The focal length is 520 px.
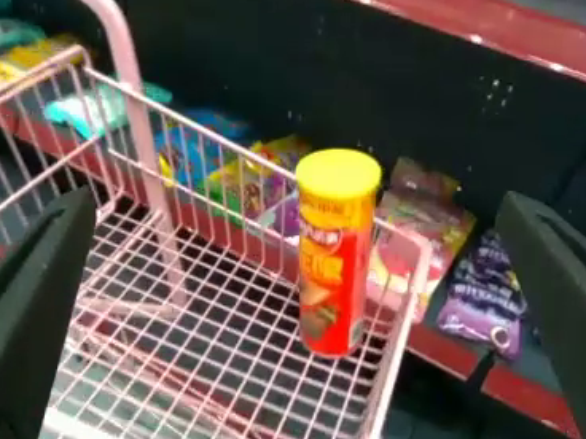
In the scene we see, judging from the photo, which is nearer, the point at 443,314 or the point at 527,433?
the point at 443,314

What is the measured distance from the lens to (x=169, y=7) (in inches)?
37.91

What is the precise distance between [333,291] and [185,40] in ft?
2.291

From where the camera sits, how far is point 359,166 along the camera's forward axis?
43.3 cm

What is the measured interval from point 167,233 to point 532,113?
1.836ft

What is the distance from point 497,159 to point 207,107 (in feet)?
1.778

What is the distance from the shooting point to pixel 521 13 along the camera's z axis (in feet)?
1.519

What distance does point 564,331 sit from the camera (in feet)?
0.343

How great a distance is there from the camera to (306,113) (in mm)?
960

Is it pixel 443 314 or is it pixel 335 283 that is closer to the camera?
pixel 335 283

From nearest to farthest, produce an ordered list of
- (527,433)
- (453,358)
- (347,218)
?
(347,218) → (453,358) → (527,433)

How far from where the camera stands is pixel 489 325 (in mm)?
707

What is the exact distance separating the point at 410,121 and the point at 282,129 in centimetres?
24.8

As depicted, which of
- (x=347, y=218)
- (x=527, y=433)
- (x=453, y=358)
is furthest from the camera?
(x=527, y=433)

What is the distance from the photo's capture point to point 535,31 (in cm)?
46.2

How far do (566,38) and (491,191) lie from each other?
452 millimetres

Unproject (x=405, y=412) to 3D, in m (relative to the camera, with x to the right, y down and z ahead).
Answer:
(0.226, 0.392, 1.045)

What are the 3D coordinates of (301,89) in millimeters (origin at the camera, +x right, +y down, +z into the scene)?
(16, -231, 936)

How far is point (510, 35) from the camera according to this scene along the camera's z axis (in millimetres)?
470

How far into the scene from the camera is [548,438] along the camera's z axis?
105.1 centimetres

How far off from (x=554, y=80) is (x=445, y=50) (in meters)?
0.156

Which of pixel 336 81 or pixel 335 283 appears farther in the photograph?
pixel 336 81

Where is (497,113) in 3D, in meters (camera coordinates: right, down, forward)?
(0.311, -0.160, 0.810)
